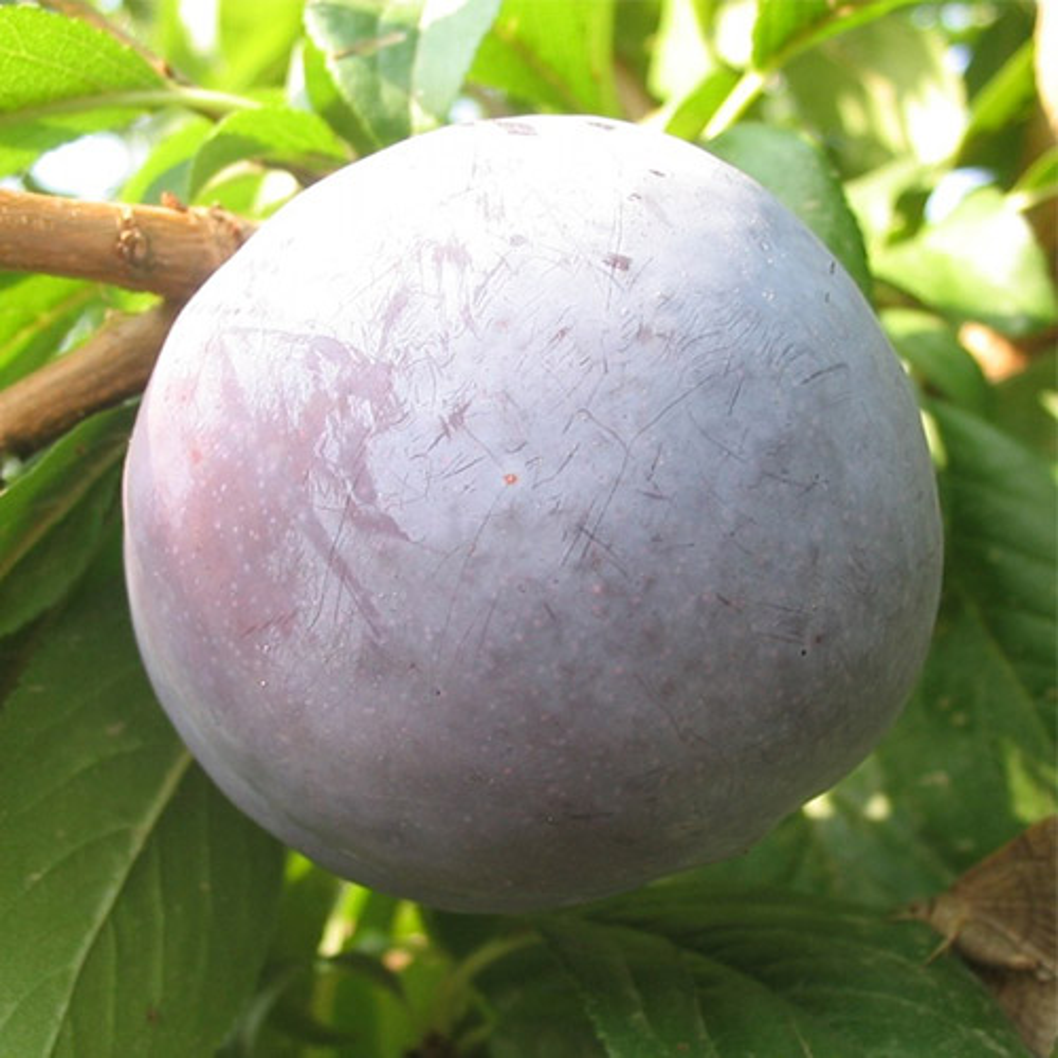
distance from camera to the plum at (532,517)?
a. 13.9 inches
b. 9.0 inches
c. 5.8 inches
c
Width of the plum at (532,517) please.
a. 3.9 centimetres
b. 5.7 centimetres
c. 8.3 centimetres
b
